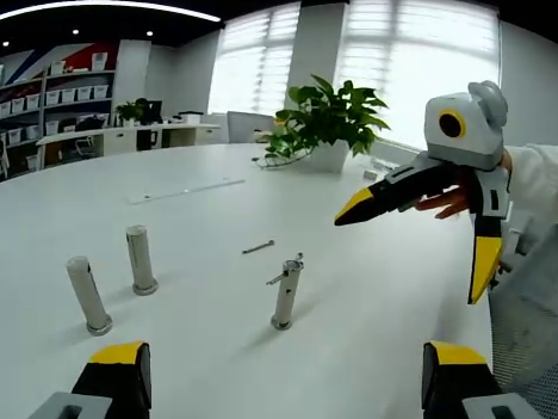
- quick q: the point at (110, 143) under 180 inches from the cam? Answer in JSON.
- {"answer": true}
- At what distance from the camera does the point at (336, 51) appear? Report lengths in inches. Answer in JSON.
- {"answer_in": 93.4}
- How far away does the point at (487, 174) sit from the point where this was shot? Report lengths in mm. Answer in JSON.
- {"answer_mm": 168}
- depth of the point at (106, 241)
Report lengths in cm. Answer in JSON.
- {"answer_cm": 28.2}
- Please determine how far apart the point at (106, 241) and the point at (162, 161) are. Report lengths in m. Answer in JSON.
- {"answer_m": 0.542}
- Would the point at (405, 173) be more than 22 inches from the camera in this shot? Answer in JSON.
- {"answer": false}
